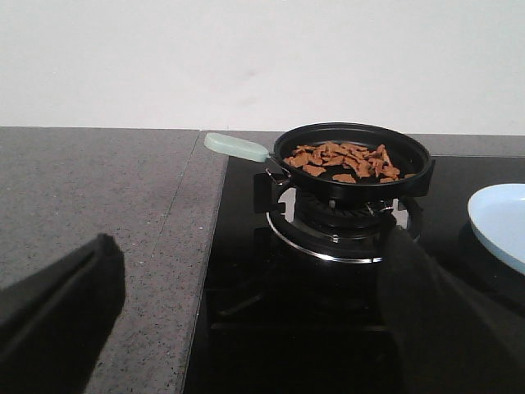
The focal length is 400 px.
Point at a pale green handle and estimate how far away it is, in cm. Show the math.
Pixel: (235, 147)
Opposite edges: (204, 139), (269, 155)
Size in the image = sqrt((269 - 204)**2 + (155 - 139)**2) = 67 px
Actual size ~ 6.5 cm
Distance = focal length * actual size / size in the image = 400 * 6.5 / 67 = 38.8 cm
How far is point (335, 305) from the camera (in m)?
0.35
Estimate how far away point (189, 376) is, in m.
0.29
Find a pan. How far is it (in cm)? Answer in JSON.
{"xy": [408, 155], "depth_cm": 45.4}
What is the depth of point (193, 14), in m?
0.62
